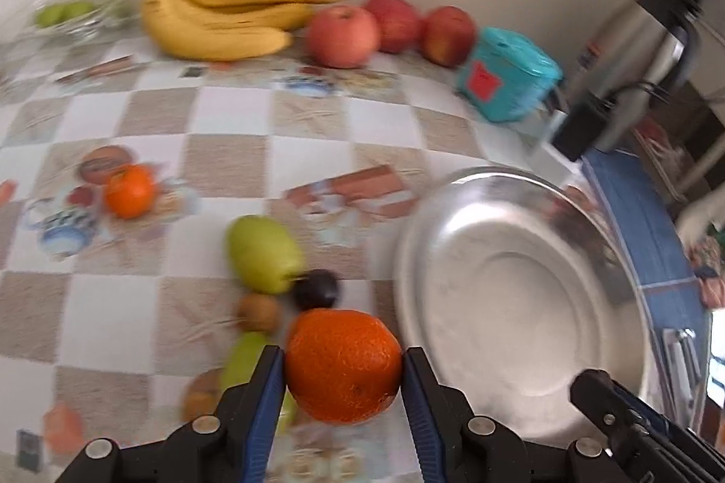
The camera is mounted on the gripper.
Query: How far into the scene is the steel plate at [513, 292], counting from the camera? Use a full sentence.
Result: From where the picture was taken, the steel plate at [513, 292] is about 26 cm away.
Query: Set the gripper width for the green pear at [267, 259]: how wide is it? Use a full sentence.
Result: Width-wise, the green pear at [267, 259] comes in at 4 cm.
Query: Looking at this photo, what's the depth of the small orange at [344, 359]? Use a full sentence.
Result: The small orange at [344, 359] appears at a camera distance of 10 cm.
